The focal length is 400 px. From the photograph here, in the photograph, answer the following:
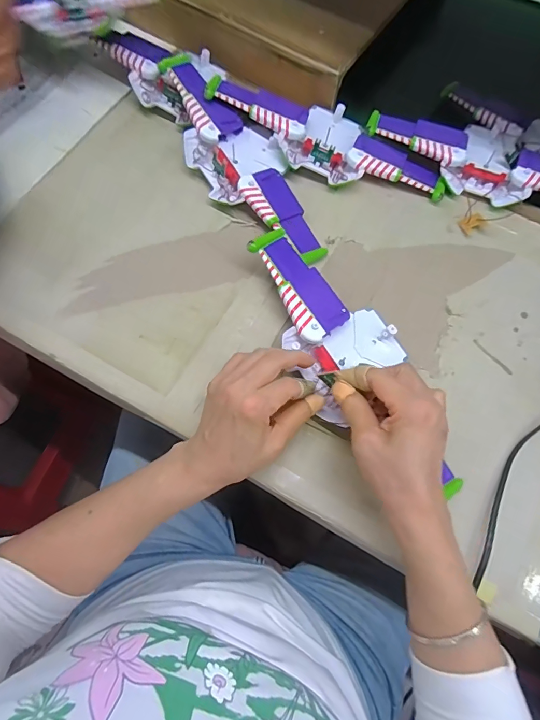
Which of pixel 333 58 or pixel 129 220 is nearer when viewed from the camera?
pixel 129 220

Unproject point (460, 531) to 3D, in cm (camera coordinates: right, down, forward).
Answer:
(16.7, 15.1, 34.8)

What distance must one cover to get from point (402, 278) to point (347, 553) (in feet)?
1.637

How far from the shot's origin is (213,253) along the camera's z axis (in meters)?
0.434

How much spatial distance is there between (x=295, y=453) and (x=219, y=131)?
0.367 metres

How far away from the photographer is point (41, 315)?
399 mm

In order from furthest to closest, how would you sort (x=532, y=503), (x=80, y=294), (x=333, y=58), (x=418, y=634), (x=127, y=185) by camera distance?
(x=333, y=58) > (x=127, y=185) > (x=80, y=294) > (x=532, y=503) > (x=418, y=634)

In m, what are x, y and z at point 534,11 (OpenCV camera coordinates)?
(0.457, -0.603, 0.687)

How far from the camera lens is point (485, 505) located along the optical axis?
0.355 meters

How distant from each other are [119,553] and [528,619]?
34.1 cm

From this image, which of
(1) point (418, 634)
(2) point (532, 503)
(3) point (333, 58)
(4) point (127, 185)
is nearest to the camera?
(1) point (418, 634)

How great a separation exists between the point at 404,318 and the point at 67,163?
0.422 meters

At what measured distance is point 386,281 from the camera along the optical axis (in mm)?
435

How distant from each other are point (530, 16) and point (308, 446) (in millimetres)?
853

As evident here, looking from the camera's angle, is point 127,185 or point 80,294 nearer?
point 80,294

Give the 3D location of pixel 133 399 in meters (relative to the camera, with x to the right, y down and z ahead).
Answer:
(-0.128, 0.037, 0.373)

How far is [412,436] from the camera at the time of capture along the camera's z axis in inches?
11.08

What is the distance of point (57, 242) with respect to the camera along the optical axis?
16.53 inches

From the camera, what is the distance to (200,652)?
219 mm

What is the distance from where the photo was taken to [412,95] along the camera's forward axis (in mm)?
700

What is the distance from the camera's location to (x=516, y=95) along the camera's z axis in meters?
0.734

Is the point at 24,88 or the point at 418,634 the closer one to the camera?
the point at 418,634

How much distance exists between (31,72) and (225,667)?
694 mm
